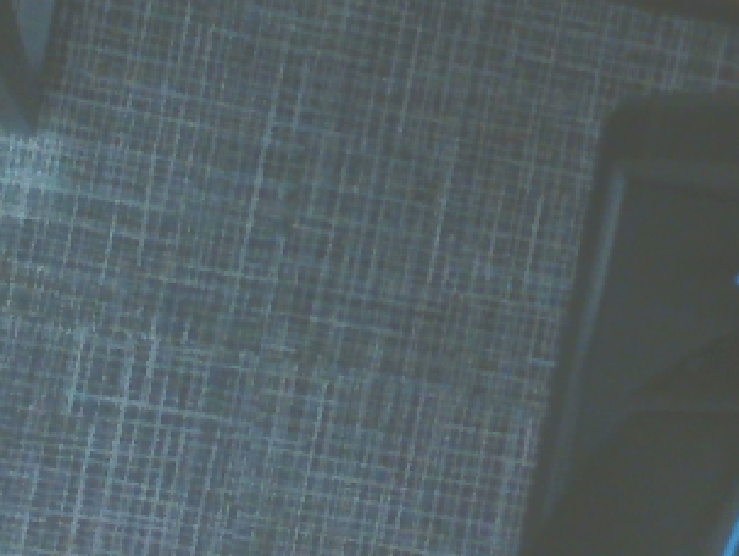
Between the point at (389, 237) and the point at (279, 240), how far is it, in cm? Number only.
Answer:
6.8
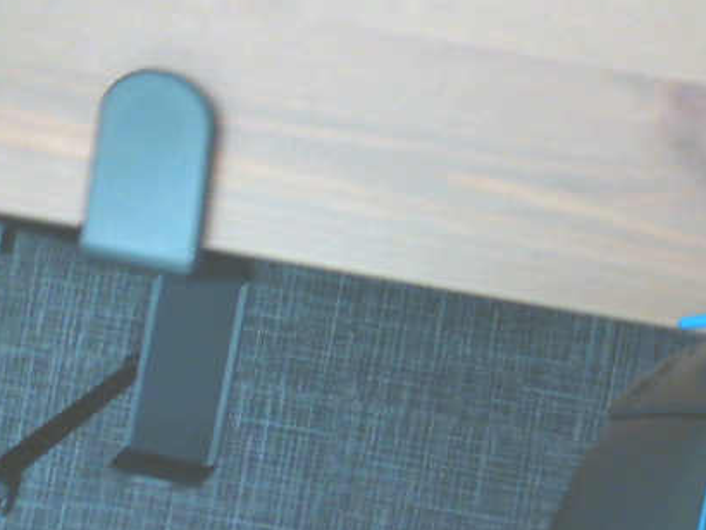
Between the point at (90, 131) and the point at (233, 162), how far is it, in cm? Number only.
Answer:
5.0
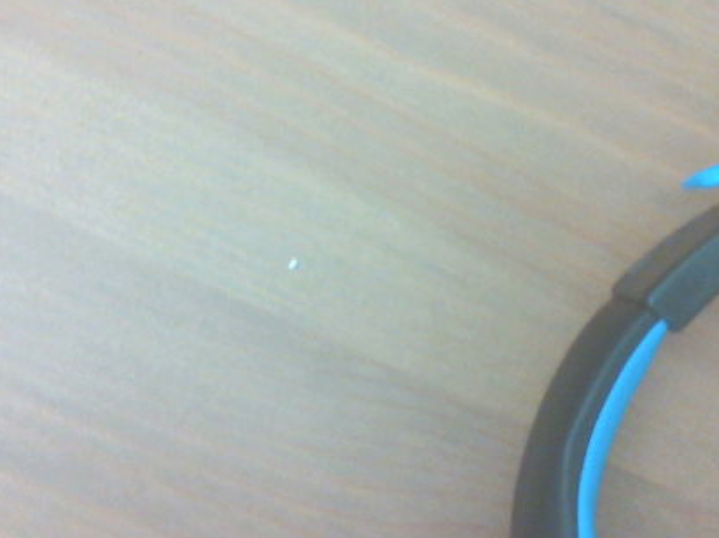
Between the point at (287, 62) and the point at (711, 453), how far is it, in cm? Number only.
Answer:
12.0
